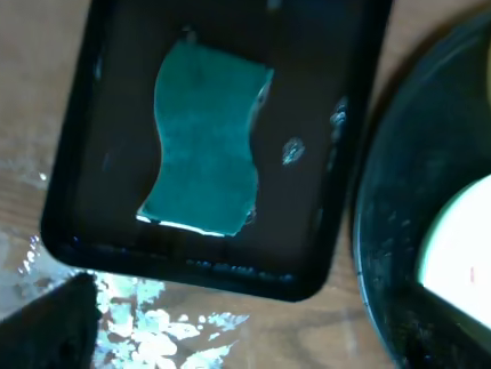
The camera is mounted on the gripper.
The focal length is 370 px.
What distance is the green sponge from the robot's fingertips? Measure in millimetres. I'd put it at 162 mm.
